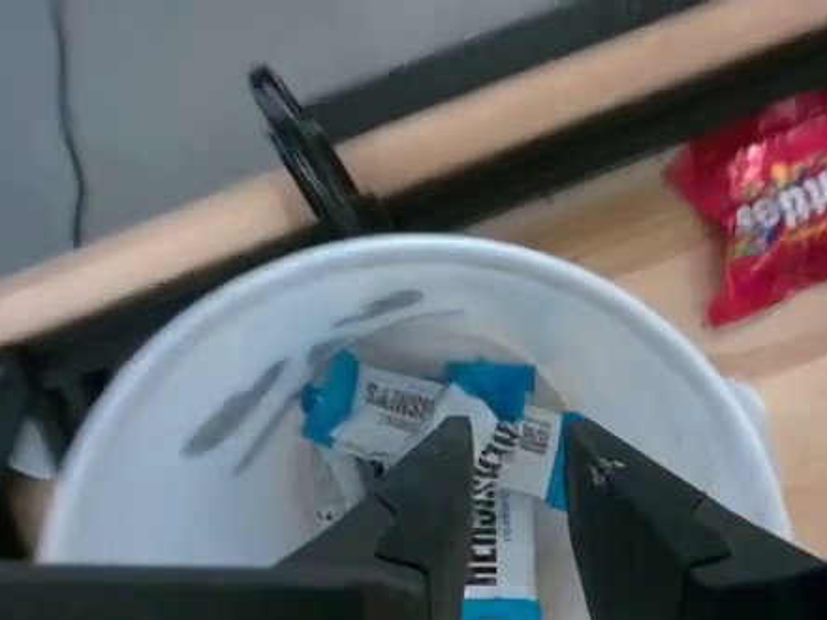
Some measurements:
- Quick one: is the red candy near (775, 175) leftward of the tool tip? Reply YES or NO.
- NO
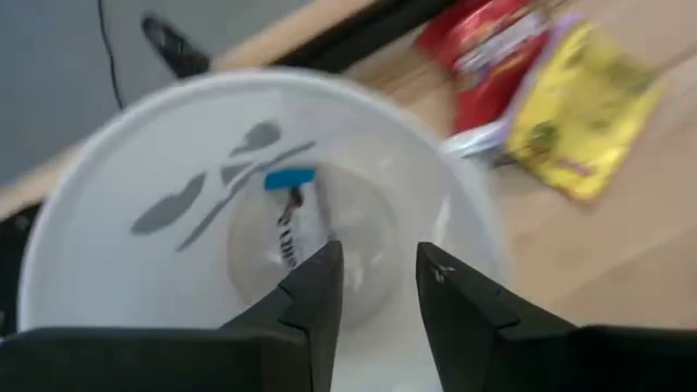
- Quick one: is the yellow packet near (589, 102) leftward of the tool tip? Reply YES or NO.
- NO
